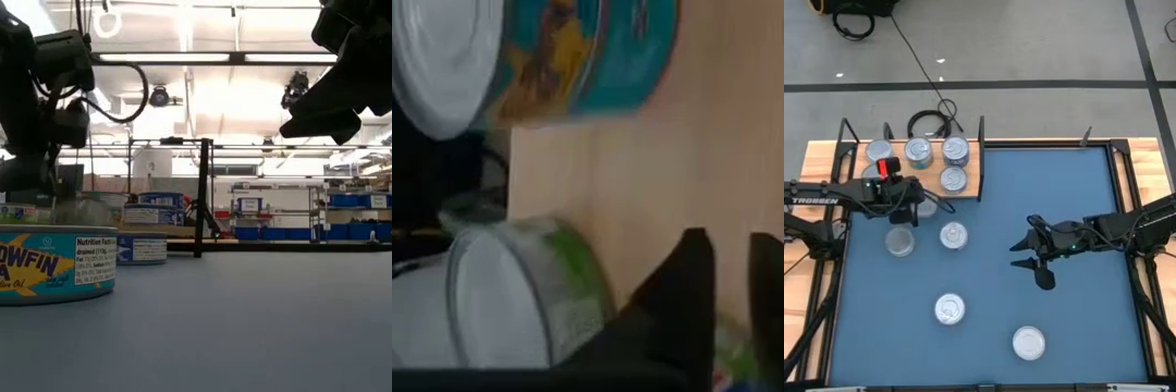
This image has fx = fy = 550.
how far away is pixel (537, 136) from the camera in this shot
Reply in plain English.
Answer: It's roughly 255 mm from the lens.
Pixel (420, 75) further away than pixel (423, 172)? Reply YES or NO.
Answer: NO
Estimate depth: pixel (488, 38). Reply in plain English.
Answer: I'd estimate 147 mm.
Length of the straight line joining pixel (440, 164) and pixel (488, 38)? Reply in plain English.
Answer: About 2097 mm.
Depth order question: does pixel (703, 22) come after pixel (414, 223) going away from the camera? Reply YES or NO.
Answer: NO
